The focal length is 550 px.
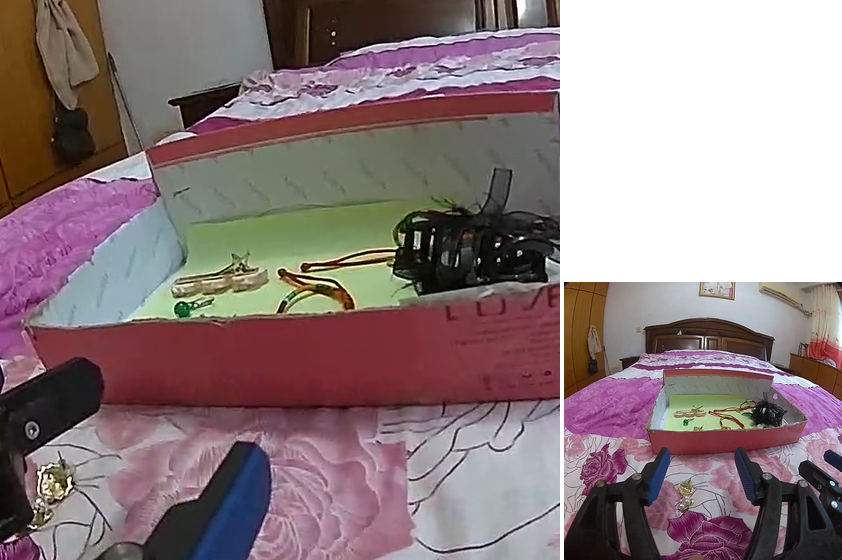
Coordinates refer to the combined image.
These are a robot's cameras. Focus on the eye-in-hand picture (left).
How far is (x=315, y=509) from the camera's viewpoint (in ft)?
0.548

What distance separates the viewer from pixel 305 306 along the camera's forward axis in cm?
28.8

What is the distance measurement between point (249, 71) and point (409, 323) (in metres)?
2.235

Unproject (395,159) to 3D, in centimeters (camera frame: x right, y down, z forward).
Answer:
(6.7, -7.3, 31.6)

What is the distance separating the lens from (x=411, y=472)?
16.9 cm

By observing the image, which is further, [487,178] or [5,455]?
[487,178]

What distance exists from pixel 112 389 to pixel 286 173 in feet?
0.573

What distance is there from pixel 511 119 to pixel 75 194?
622 millimetres

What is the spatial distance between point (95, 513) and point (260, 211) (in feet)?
0.759

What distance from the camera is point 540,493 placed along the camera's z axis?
0.141 meters

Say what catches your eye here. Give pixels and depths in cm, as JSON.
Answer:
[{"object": "box", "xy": [335, 359], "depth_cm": 19.6}]

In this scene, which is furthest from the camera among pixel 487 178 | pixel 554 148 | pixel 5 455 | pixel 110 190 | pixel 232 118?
pixel 232 118

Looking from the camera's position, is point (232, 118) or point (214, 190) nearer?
point (214, 190)

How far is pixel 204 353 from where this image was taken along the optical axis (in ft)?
0.699

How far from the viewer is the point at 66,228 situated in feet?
1.938

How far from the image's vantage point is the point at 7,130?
1.955 m

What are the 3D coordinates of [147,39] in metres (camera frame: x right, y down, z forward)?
(-0.673, -1.098, 2.318)

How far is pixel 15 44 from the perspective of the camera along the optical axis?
1.907m
